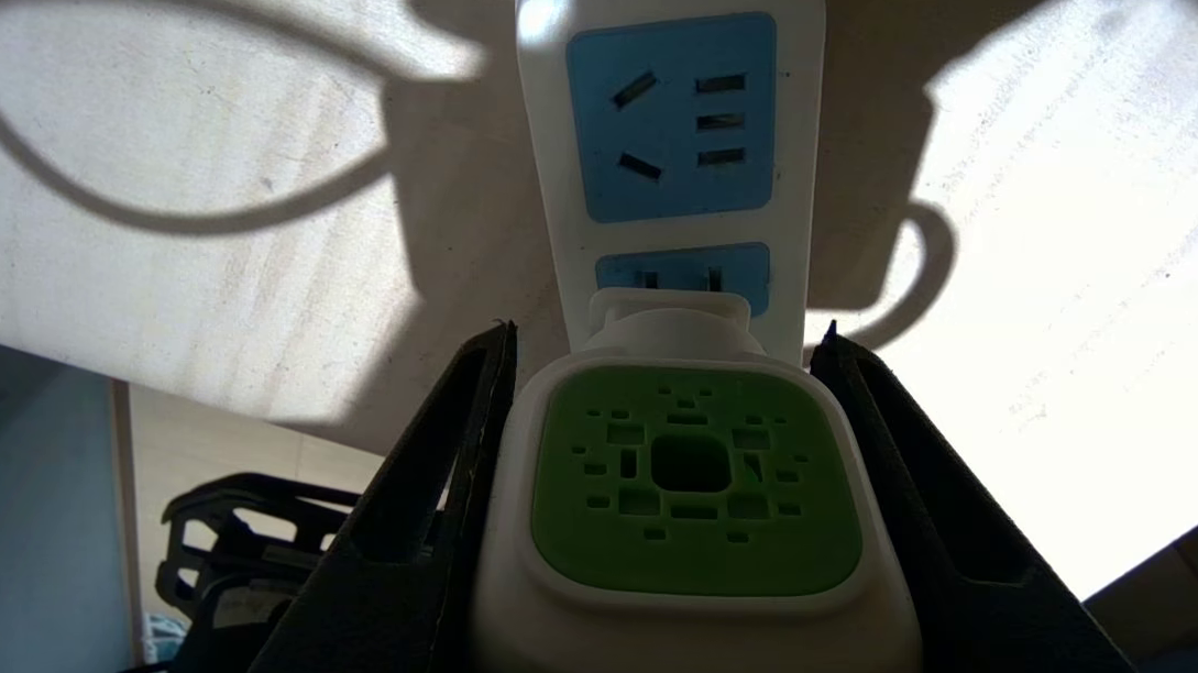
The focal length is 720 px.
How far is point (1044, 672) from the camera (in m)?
0.07
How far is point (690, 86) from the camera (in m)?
0.12
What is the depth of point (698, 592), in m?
0.08
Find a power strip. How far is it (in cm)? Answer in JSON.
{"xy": [669, 55], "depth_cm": 11.7}
